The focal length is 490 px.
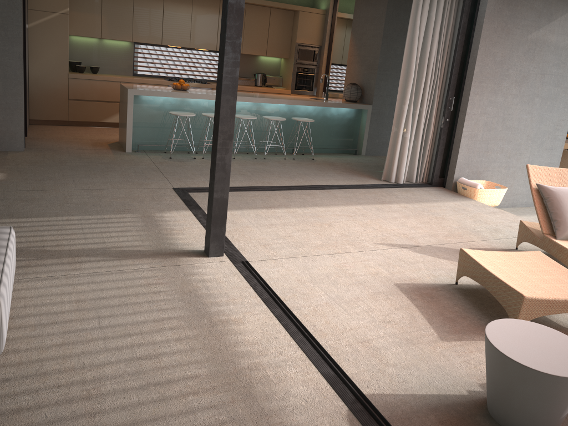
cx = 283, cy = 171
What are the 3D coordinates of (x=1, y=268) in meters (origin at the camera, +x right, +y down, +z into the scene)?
(-1.40, 0.48, 2.44)

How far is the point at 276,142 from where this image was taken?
7.93m

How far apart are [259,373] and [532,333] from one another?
1.36 meters

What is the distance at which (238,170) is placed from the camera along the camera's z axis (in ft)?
21.8

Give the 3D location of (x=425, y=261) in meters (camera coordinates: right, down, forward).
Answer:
(1.22, 0.77, 4.23)

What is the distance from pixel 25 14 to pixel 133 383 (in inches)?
249

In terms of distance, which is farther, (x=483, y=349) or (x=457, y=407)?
(x=483, y=349)

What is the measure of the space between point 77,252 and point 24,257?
1.14ft

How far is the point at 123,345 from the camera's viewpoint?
258 centimetres

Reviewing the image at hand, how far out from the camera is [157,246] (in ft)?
12.7

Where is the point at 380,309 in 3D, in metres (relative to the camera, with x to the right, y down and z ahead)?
(0.65, 0.93, 3.30)

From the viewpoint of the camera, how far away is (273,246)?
419 centimetres

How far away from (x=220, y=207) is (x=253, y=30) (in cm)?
671

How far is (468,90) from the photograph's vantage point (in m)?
6.62

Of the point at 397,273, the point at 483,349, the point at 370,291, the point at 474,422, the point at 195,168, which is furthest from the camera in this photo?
the point at 195,168

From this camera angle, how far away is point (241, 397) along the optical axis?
2.28m

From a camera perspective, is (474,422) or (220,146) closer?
(474,422)

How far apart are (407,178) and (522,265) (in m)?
3.51

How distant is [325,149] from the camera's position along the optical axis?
28.2 feet

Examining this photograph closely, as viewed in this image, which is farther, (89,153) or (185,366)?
(89,153)

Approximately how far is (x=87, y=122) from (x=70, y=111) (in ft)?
1.12

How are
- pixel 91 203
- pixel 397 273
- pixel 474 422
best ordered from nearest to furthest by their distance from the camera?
pixel 474 422, pixel 397 273, pixel 91 203

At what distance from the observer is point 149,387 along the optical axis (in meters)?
2.29
